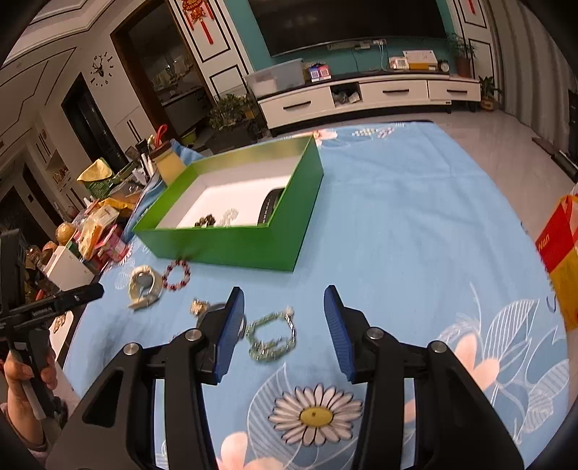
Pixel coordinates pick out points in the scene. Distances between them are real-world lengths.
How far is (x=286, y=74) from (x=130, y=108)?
2002mm

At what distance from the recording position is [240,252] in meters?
0.247

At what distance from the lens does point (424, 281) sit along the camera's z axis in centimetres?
18.3

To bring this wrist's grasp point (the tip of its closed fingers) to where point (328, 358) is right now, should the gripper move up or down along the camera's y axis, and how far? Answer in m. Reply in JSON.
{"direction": "down", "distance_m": 0.069}

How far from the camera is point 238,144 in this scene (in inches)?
68.96

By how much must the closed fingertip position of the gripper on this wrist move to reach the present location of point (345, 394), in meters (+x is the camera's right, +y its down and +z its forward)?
(0.047, 0.091, 0.012)

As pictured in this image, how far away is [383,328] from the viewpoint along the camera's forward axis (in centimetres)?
17.0

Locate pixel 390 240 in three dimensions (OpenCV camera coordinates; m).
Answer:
(0.118, 0.005, 0.231)

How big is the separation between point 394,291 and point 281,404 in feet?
0.477

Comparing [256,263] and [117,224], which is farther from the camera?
[117,224]

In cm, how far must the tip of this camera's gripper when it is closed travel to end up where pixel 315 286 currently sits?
10.1

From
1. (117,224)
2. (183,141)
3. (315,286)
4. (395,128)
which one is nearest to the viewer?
(315,286)

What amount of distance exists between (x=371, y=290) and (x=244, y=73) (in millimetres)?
2190

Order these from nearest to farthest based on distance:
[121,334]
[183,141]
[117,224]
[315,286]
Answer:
[315,286], [121,334], [117,224], [183,141]

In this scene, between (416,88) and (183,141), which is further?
(183,141)

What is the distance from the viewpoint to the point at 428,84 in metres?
1.210

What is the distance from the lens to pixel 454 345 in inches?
5.15

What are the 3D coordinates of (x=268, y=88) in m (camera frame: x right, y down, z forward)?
(-0.137, -1.202, 1.532)

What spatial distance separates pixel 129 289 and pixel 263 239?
0.821 ft

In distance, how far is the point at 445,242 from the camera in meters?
0.200

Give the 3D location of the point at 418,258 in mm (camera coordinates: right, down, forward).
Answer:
(139, 24, 203)

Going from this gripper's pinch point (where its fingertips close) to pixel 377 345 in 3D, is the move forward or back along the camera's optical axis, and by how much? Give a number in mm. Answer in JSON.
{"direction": "back", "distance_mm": 60}

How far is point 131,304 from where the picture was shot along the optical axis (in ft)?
0.879

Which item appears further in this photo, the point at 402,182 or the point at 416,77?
the point at 416,77

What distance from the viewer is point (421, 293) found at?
17.7 cm

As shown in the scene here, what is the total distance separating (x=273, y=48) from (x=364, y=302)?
2.096 m

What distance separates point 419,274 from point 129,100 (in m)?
3.114
